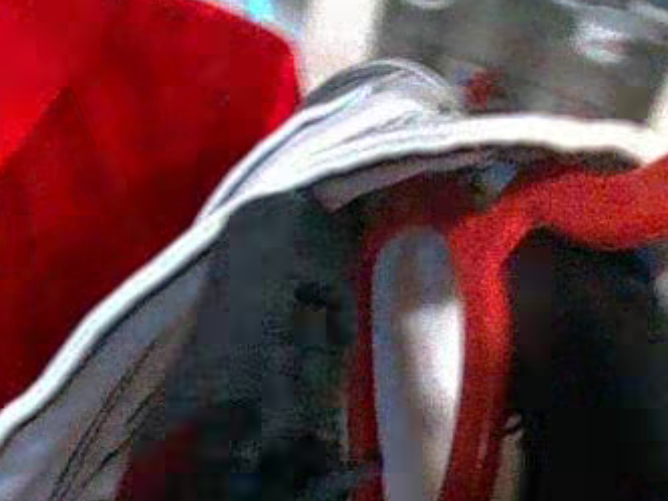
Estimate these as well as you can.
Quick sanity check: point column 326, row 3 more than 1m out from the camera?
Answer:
no
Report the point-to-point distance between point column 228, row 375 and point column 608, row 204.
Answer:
0.036m
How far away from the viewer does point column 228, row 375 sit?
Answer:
0.064m
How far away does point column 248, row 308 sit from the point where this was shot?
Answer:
0.069m
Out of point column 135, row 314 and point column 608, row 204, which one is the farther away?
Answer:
point column 135, row 314
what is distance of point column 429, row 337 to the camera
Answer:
0.103m
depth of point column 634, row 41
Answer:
0.596m
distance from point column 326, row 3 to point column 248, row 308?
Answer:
0.622m
